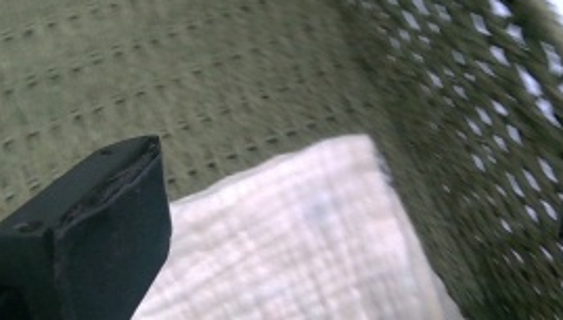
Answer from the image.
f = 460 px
Please determine how far apart the surface at (x=354, y=210) and the surface at (x=520, y=275) are. Give it in cm. Just the number.

7.2

How far from the camera would you say the surface at (x=329, y=118) is (cm)? Just the number.

23.0

At what distance from the camera does the surface at (x=354, y=210) appear (cm)? Just the number.

18.1

